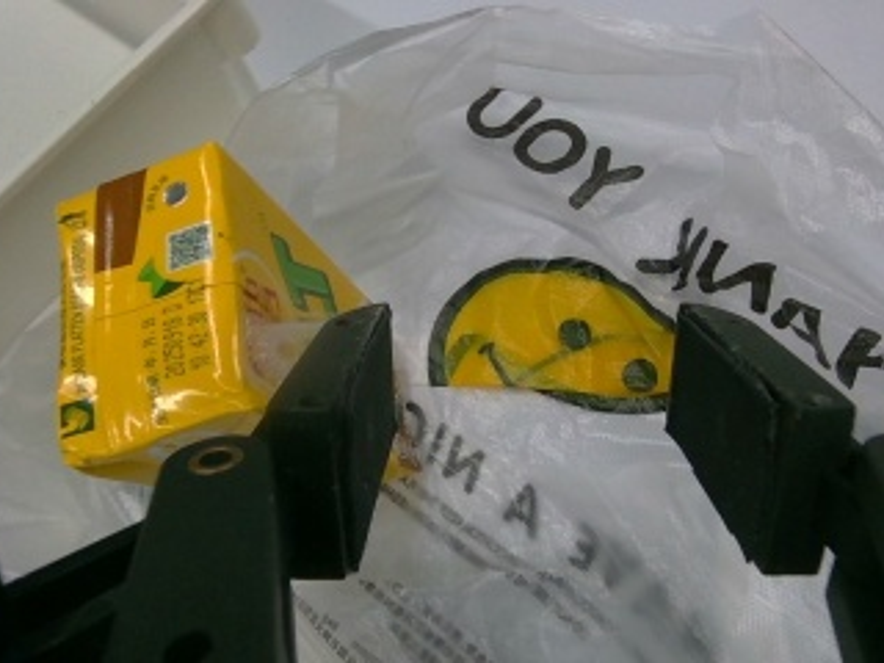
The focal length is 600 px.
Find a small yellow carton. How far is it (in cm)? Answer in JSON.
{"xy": [175, 332], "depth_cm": 11.4}
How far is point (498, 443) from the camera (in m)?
0.203
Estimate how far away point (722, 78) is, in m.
0.177
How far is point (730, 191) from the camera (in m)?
0.188
